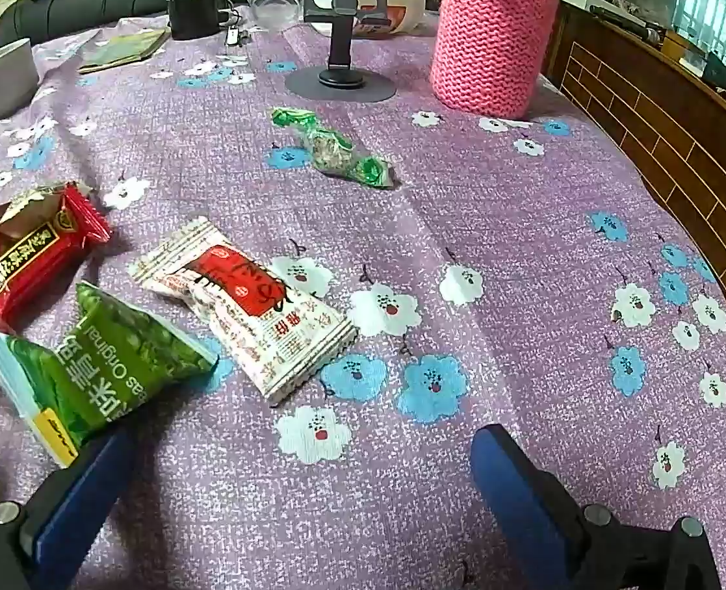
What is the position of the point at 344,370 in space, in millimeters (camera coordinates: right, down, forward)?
(-6, 24, 126)

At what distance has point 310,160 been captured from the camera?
198 mm

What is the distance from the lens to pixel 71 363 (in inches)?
3.30

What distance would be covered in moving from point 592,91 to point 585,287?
1.080 metres

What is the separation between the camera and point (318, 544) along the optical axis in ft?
0.299

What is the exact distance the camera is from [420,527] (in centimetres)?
9.8

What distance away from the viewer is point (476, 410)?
123 mm

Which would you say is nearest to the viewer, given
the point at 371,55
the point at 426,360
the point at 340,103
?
the point at 426,360

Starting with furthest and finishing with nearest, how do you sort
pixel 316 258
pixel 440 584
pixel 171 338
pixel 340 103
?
pixel 340 103, pixel 316 258, pixel 171 338, pixel 440 584

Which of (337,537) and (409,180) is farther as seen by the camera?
(409,180)

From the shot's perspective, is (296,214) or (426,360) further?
(296,214)

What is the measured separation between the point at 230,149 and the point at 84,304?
0.446ft

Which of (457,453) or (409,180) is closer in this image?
(457,453)

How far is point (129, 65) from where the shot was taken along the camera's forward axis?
0.990 ft

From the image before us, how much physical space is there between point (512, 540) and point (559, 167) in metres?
0.217

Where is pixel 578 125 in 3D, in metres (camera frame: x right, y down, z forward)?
(0.179, -0.137, 0.269)

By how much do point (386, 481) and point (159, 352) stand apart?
75 mm

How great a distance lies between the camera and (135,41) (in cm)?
34.1

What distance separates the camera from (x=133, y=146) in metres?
0.198

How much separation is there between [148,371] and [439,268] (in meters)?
0.112

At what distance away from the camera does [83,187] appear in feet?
0.518

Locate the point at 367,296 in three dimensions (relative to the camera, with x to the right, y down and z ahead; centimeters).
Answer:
(0.2, 0.1, 14.5)

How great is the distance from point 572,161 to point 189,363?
0.825 feet
